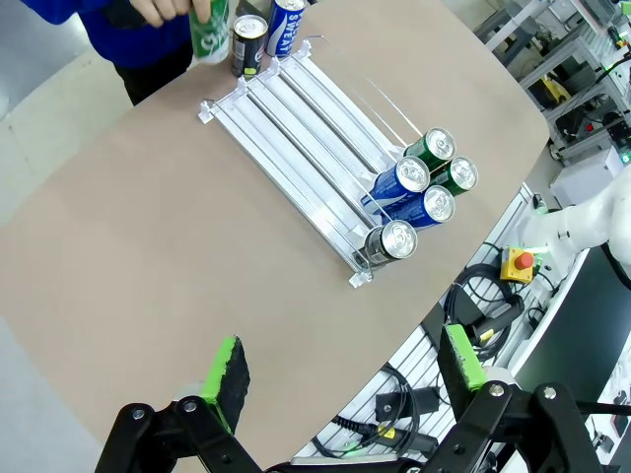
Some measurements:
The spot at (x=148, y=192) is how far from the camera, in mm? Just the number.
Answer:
507
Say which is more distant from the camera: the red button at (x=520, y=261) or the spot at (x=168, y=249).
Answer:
red button at (x=520, y=261)
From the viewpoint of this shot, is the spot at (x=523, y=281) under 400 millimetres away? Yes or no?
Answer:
No.
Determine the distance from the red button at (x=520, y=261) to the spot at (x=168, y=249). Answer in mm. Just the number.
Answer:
736
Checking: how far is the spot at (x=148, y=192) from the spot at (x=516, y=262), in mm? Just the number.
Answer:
777
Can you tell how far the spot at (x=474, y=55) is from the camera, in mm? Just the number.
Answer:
751
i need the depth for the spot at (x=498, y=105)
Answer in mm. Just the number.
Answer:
735
